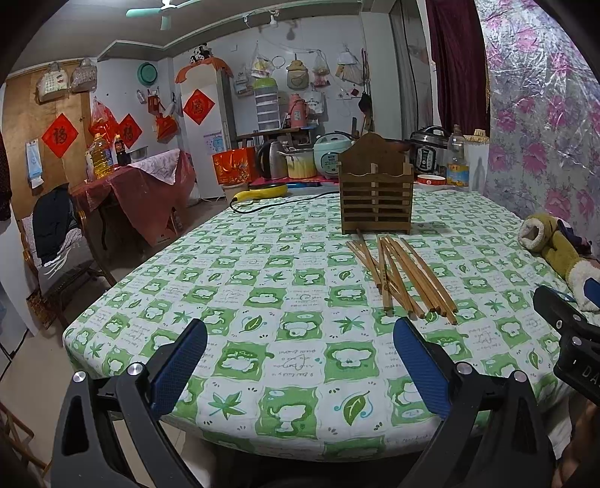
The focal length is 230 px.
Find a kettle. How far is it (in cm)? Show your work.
Pixel: (272, 165)
Opposite edges: (255, 162), (285, 157)
Span in pixels = sqrt((285 - 255)^2 + (162 - 157)^2) = 30 px
Real span: about 16.2 cm
Distance = focal length * real span / span in pixels = 230 * 16.2 / 30 = 124.2 cm
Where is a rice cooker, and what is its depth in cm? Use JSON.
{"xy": [330, 144], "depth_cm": 100.9}
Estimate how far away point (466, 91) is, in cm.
67.6
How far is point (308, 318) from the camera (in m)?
0.235
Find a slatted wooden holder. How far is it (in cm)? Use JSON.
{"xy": [375, 173], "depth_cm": 39.2}
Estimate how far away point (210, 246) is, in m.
0.445
